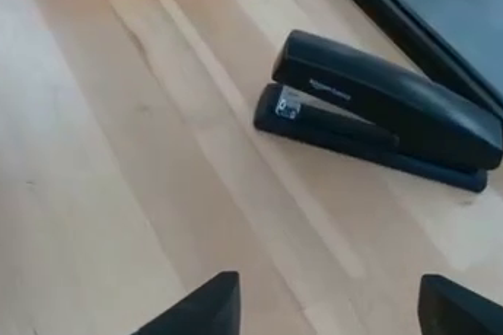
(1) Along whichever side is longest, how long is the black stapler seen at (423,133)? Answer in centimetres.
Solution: About 14.4 cm
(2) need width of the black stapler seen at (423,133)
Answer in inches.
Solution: About 2.3 in
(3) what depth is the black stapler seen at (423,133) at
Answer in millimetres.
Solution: About 283 mm
